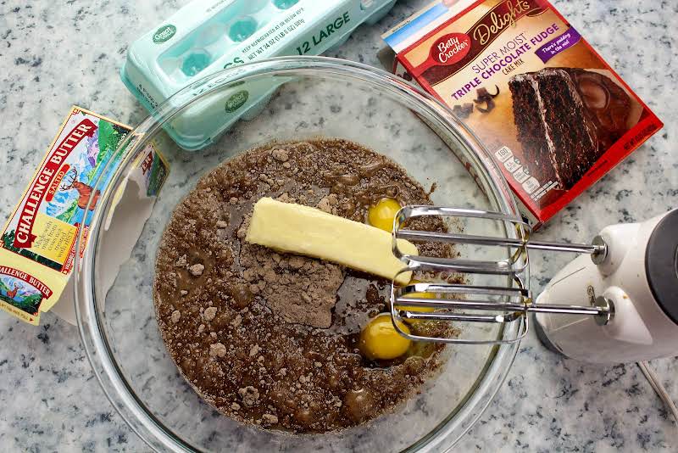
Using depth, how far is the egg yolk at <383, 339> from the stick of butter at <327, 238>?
About 8 cm.
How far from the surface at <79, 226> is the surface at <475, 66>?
About 33 cm.
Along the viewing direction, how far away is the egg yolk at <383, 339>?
About 60 cm.
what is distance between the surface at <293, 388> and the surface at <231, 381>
About 5 cm.
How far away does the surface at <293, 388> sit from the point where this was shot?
About 61 cm.
